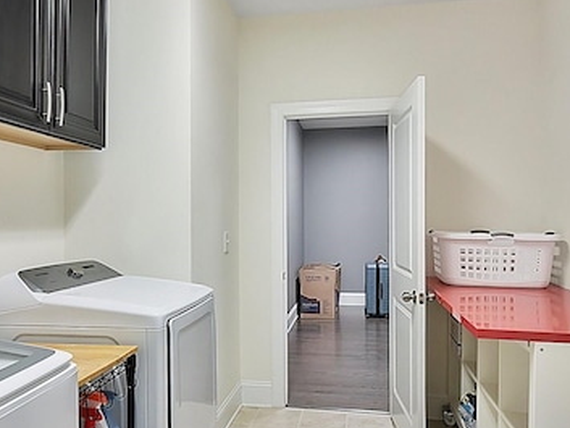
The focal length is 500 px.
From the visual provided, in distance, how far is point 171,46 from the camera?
7.92 ft

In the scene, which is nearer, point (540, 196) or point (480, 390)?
point (480, 390)

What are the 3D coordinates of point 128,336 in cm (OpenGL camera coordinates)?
(-53, -41, -168)

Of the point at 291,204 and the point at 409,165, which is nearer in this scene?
the point at 409,165

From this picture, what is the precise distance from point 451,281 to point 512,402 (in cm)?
77

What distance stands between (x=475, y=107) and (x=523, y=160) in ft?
1.43

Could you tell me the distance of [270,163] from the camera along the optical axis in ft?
10.9

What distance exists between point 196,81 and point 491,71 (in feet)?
6.06

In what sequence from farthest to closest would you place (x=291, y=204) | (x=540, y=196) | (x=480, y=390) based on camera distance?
(x=291, y=204) → (x=540, y=196) → (x=480, y=390)

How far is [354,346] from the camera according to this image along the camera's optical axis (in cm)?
481

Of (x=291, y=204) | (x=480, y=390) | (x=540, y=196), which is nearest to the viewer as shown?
(x=480, y=390)

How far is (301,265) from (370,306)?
1074 millimetres

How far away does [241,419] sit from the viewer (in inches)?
122

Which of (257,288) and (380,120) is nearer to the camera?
(257,288)

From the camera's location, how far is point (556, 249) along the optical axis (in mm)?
2763

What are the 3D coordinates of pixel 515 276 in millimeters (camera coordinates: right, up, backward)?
(1211, -333, -2688)

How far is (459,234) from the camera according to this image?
268 centimetres

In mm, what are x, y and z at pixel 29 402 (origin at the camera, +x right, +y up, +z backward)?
(-492, -364, -952)

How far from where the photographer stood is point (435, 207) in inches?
125

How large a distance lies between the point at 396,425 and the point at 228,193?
1.69 metres

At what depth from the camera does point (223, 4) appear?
9.86 feet

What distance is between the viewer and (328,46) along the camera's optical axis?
10.8ft

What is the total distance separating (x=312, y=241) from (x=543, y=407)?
5.26 m
